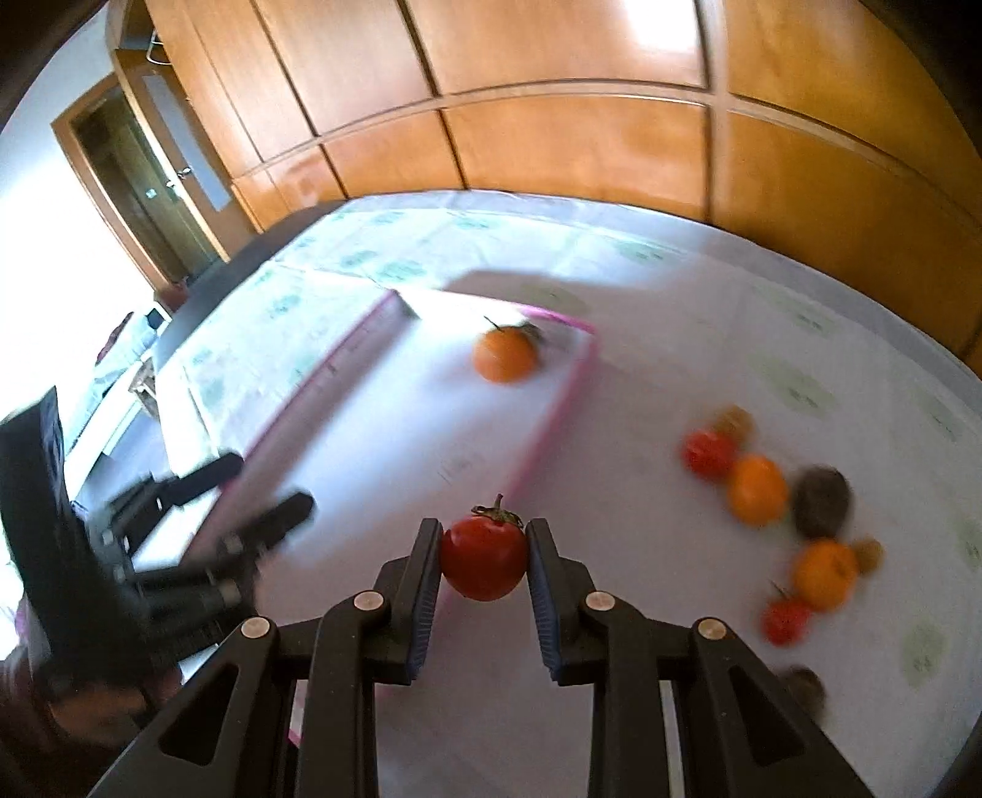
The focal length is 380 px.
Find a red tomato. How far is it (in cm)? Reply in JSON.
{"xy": [485, 550], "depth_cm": 10.7}
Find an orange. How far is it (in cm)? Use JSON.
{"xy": [758, 488], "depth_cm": 15.5}
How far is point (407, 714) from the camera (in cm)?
15.3
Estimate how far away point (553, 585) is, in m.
0.087
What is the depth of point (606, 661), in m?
0.062
